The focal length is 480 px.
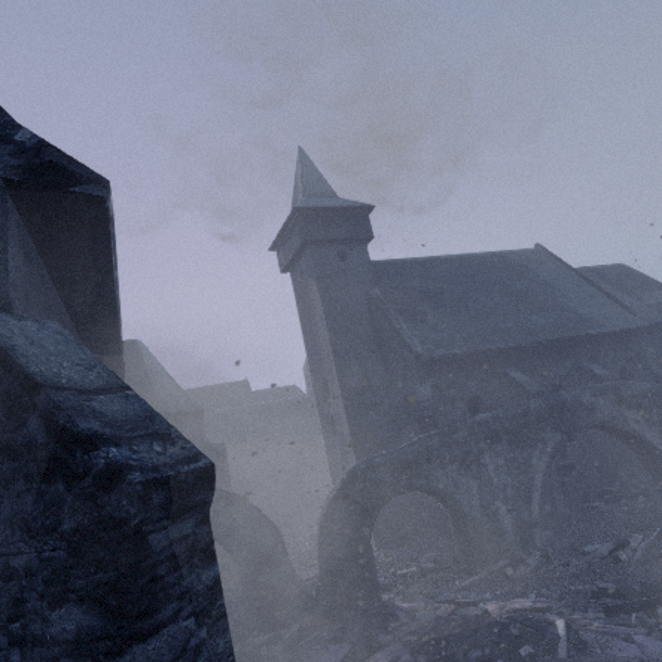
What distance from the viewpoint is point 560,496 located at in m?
19.3

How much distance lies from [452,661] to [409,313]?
14.5 m

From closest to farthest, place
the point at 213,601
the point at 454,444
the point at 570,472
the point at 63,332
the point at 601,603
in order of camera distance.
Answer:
the point at 213,601
the point at 63,332
the point at 601,603
the point at 454,444
the point at 570,472

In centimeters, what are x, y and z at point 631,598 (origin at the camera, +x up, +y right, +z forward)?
(-584, 649, 1099)

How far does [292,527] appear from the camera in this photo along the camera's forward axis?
28714 millimetres

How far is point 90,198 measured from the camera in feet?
11.4

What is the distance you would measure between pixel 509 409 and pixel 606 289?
16.4m

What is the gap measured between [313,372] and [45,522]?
2143 cm

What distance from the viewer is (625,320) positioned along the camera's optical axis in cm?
2471

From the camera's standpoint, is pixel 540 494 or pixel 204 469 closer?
pixel 204 469

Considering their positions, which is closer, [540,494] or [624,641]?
[624,641]

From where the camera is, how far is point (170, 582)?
2316 millimetres

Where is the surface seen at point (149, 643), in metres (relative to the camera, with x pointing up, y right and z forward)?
(-1.39, -0.82, 2.09)

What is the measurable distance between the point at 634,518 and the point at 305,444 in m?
28.2

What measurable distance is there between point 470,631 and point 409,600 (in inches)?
162

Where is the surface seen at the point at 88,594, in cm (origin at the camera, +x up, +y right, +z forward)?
(-125, -116, 221)

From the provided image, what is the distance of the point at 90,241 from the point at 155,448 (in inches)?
96.7

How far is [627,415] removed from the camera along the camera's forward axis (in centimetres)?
1691

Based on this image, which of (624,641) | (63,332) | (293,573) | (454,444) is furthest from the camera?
(454,444)

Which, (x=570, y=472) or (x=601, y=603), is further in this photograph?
(x=570, y=472)

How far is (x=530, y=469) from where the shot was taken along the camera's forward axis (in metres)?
15.4

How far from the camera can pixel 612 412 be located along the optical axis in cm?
1677

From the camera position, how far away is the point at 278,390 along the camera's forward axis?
59.8m
